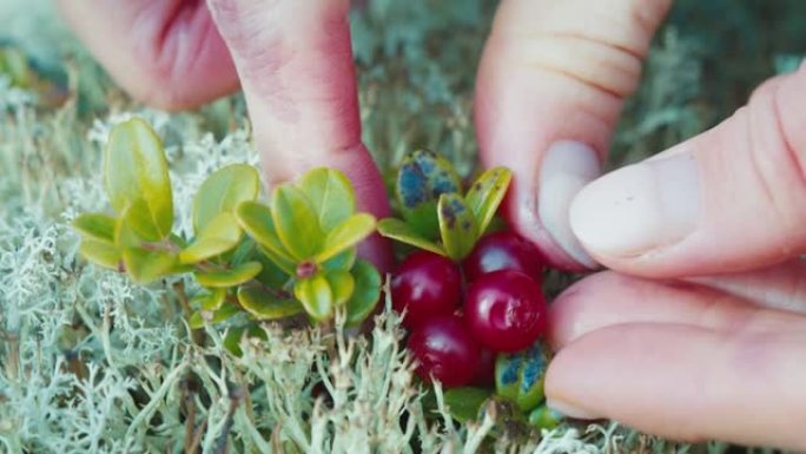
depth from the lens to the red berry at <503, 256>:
9 inches
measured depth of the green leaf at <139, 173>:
8 inches
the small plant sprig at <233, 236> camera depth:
8 inches
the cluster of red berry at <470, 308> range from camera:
9 inches
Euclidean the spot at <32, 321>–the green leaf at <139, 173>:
1 inch
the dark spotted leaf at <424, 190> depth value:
9 inches
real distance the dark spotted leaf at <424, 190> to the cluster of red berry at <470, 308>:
1 inch
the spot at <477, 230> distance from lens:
9 inches
